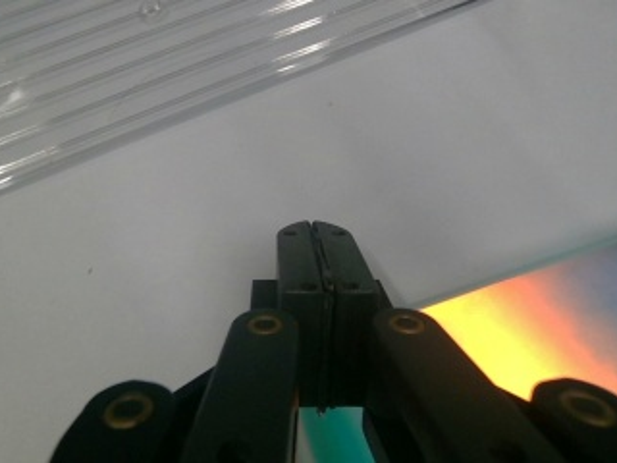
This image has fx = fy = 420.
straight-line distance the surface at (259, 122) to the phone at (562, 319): 9.9 cm
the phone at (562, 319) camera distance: 11.2 cm
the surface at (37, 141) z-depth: 12.1 cm
